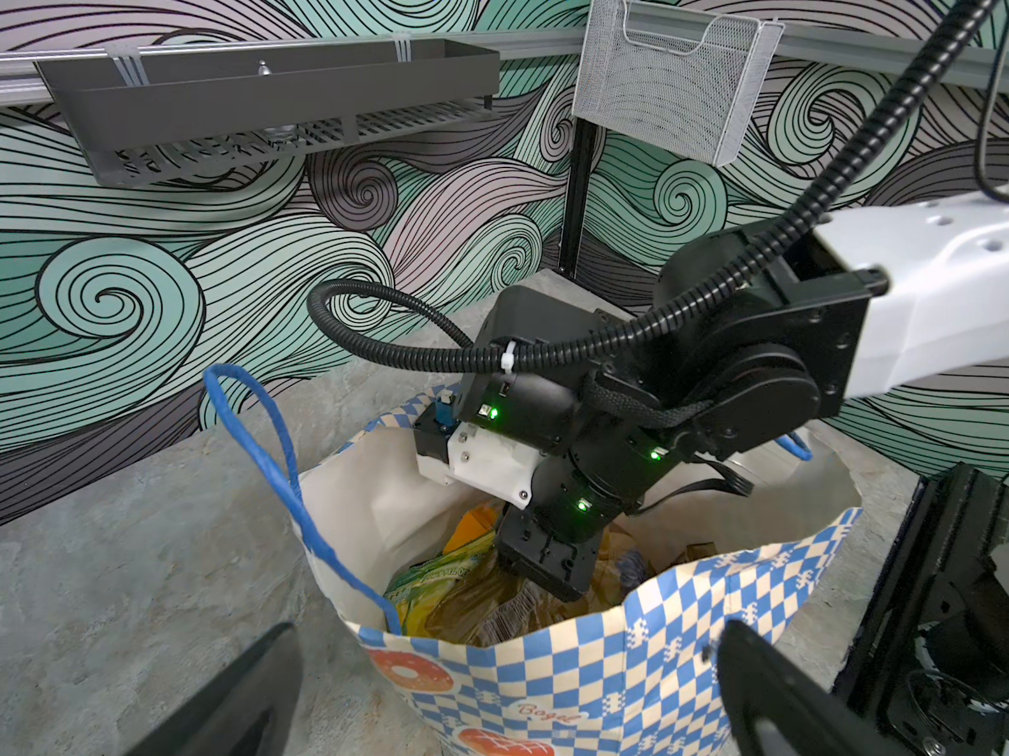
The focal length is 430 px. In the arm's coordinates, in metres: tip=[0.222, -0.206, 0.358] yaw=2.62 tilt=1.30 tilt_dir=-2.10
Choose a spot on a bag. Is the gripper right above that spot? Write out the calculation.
Bag: at (600, 688)
Spot straight below the gripper: below the image
Gap right in the image ≈ 0.046 m
Gap up in the image ≈ 0.023 m
Image right, in the arm's axes = (cos(yaw), sin(yaw)) = (cos(2.62), sin(2.62)) = (-0.867, 0.498)
Image up, in the arm's axes = (-sin(yaw), cos(yaw)) = (-0.498, -0.867)
Move = gap right × image right + gap up × image up = 0.046 × (-0.867, 0.498) + 0.023 × (-0.498, -0.867) = (-0.051, 0.003) m
Target = tip + move = (0.222, -0.206) + (-0.051, 0.003) = (0.171, -0.203) m
Length of the move = √((-0.051)² + 0.003²) = 0.051 m
Lined up (within 0.02 m)? 0.051 ≥ 0.02, so no
